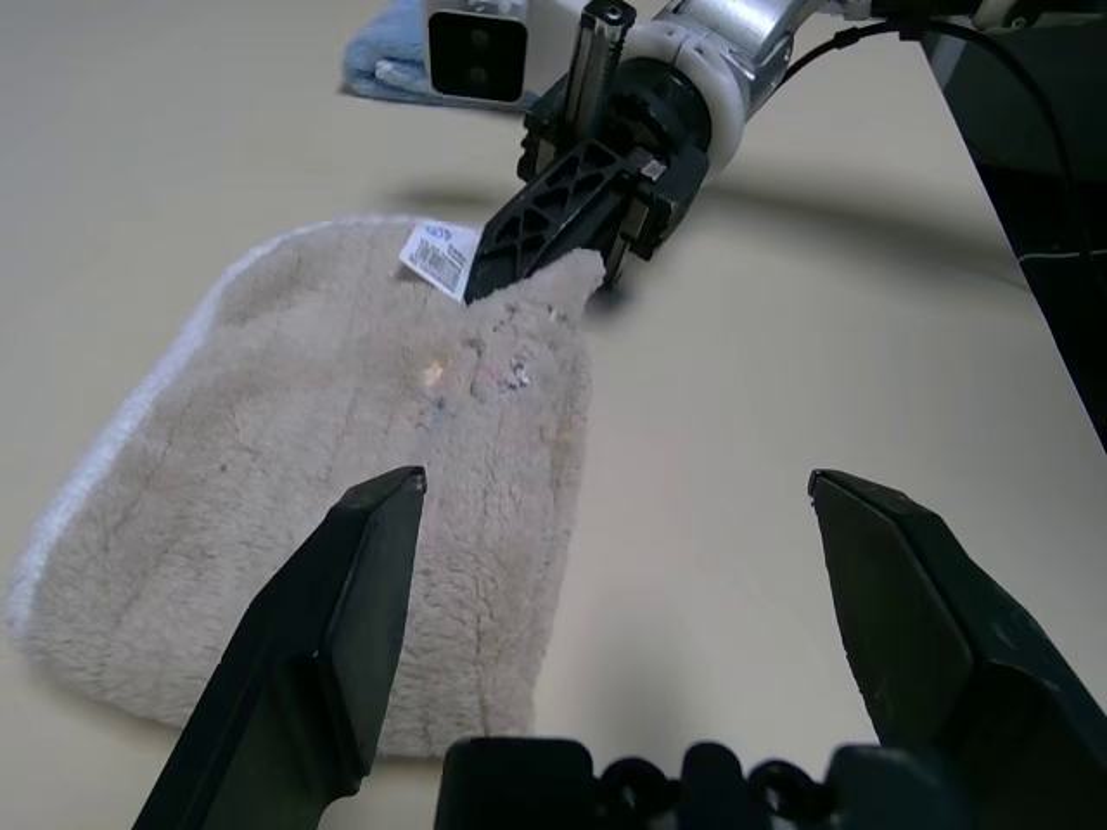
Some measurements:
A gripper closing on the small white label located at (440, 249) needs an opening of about 2.3cm.
